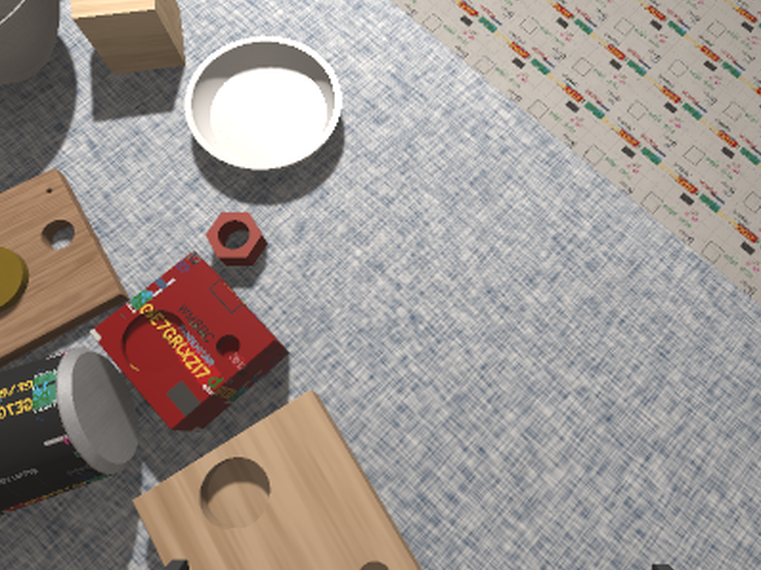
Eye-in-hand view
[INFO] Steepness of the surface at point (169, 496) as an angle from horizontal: 0°
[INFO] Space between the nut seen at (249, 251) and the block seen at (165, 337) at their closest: 7 mm
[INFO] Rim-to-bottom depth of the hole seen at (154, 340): 5 mm
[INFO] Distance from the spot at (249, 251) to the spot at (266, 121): 107 mm
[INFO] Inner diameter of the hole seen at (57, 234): 21 mm
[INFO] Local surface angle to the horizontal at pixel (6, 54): 70°
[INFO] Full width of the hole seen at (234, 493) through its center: 39 mm
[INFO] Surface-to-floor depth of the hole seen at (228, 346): 8 mm
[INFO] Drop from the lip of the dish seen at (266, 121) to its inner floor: 15 mm
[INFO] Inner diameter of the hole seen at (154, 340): 37 mm
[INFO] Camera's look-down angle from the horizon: 73°
